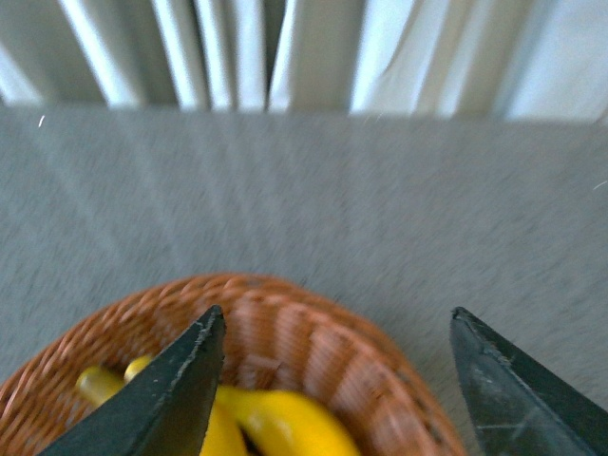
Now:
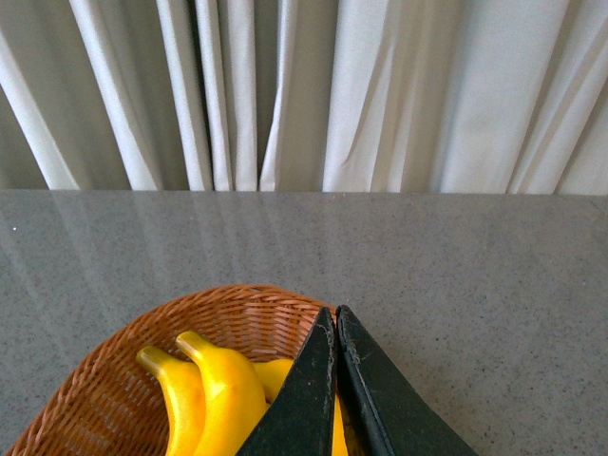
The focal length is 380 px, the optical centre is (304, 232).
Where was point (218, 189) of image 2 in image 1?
[214, 106]
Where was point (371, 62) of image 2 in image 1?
out of view
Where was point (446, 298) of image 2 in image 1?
[515, 279]
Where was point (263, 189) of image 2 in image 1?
[274, 105]
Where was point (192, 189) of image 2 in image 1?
[182, 106]
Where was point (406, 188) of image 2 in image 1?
[462, 108]
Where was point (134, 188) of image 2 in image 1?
[111, 102]
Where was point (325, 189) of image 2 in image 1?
[355, 106]
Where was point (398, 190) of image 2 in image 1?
[452, 112]
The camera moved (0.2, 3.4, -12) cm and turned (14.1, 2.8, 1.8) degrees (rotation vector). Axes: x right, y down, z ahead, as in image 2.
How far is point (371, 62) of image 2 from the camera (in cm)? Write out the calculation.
Match in image 1: out of view, so can't triangulate
Estimated depth ≈ 45.8 cm
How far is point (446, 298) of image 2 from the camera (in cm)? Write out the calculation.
Match in image 1: (515, 279)
Lens distortion: small
With the camera's turn undone = (515, 279) rotated by (-14.1, -2.8, -1.8) degrees = (506, 370)
Disparity in y = 370 - 298 = 72 px
Pixels from centre = 370 - 232 = 138 px
Depth = (focal length × move down - pixels from centre × move ahead) / disparity = (380 × 3.4 - 138 × (-12)) / 72 = (1292 - (-1656)) / 72 = 2948 / 72 = 40.9 cm
